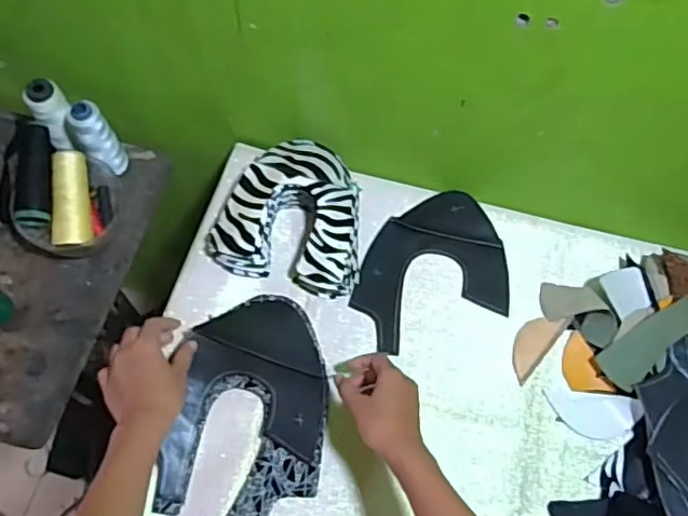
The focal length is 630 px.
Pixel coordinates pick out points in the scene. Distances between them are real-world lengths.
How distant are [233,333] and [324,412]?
12.9 cm

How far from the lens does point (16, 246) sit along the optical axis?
2.531ft

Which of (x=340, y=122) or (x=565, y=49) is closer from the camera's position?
(x=565, y=49)

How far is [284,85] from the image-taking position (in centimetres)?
70.2

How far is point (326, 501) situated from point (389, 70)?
1.472 feet

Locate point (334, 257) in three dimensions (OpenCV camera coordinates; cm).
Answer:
(-1.1, 0.0, 71.1)

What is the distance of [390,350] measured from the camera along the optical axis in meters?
0.716

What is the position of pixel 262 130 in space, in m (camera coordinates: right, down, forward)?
(-0.101, -0.160, 0.790)

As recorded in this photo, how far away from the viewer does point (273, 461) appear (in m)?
0.650

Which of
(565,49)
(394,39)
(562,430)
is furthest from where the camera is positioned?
(562,430)

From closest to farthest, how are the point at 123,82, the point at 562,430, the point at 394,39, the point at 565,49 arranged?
the point at 565,49 < the point at 394,39 < the point at 562,430 < the point at 123,82

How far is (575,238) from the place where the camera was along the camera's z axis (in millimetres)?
765

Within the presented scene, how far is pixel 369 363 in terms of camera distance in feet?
2.084

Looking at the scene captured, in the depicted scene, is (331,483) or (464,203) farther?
(464,203)

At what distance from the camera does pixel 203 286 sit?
74.2cm

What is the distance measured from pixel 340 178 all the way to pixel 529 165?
21.7 cm

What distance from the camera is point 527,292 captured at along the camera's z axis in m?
0.745

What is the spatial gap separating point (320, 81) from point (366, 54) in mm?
71

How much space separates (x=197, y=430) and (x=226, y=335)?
0.336ft

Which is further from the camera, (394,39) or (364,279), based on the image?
(364,279)

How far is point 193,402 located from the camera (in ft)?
2.146

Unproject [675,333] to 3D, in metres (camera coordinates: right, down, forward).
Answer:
(0.360, 0.082, 0.673)

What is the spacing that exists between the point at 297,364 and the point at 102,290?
26.4cm
